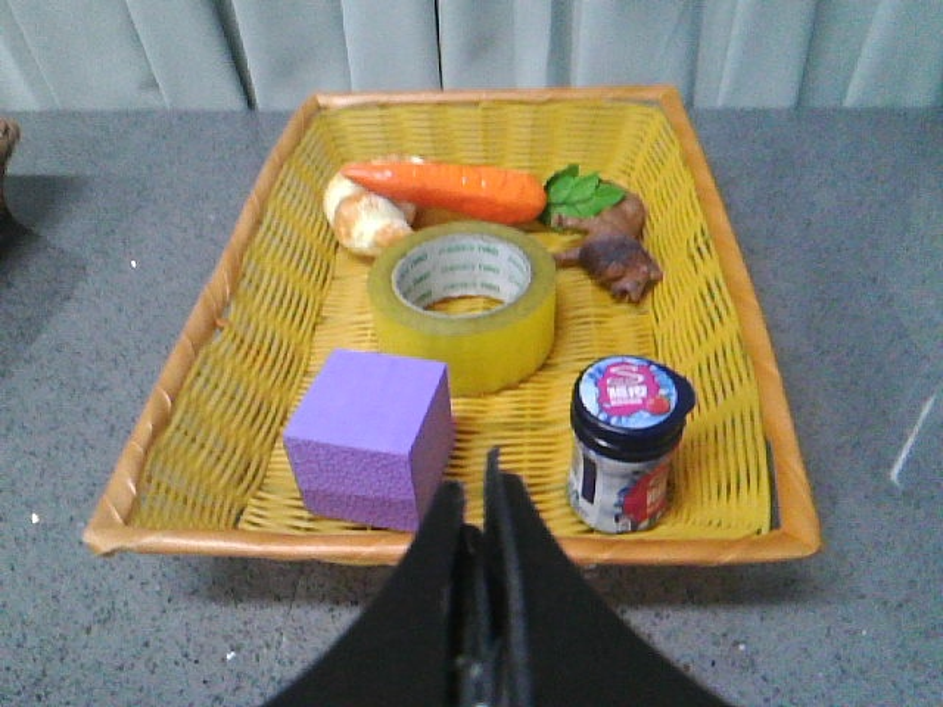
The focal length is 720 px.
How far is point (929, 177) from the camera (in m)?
0.582
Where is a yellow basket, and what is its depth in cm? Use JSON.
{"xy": [208, 355], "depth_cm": 38.2}
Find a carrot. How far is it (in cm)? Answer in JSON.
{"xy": [444, 186], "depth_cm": 48.5}
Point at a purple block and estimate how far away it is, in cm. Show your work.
Pixel: (370, 436)
Endpoints: (351, 520), (385, 354)
Apparent span = √((385 - 351)² + (520 - 354)²) = 169 px
True span ≈ 8.0 cm
Distance = focal length × true span / apparent span = 720 × 8.0 / 169 = 34.1 cm
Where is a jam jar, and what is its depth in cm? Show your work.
Pixel: (629, 444)
Endpoints: (574, 431), (671, 458)
Apparent span = √((671 - 574)² + (458 - 431)²) = 101 px
True span ≈ 4.2 cm
Distance = focal length × true span / apparent span = 720 × 4.2 / 101 = 29.9 cm
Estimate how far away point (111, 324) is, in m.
0.488
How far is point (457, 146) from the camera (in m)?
0.559
